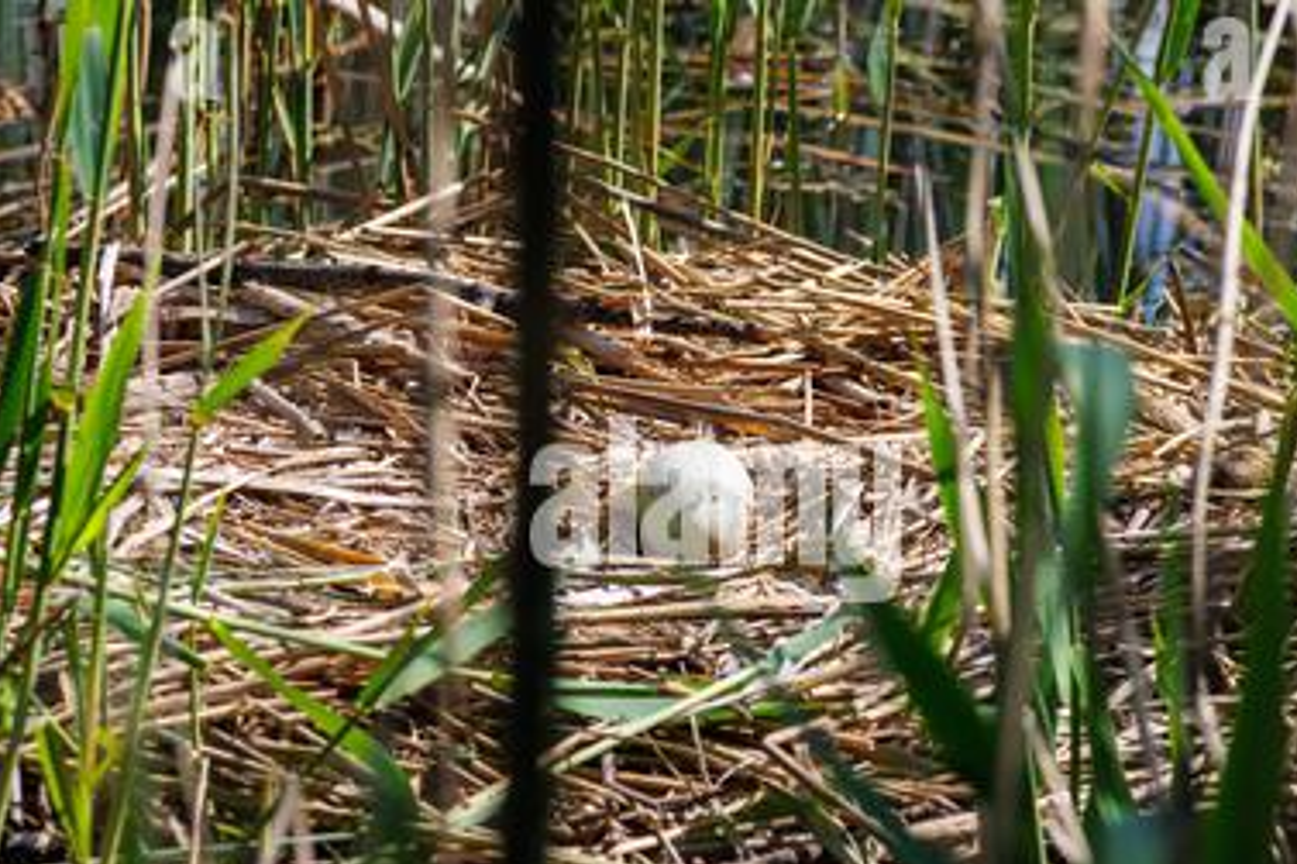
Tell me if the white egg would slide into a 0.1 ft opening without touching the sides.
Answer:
No
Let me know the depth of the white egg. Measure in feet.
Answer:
It's 8 ft away.
